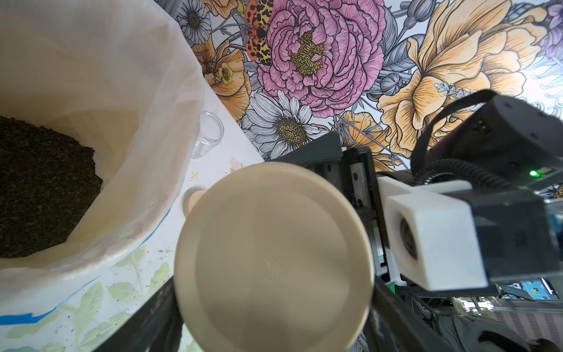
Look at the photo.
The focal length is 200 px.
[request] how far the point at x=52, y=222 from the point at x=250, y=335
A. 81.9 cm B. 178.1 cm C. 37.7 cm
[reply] C
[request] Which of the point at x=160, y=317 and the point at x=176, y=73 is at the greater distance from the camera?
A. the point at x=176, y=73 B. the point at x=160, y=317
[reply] A
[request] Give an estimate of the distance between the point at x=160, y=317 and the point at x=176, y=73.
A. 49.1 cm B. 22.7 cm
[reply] B
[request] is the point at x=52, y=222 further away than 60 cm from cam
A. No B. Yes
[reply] A
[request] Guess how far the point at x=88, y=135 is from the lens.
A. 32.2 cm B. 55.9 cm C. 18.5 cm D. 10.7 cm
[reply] A
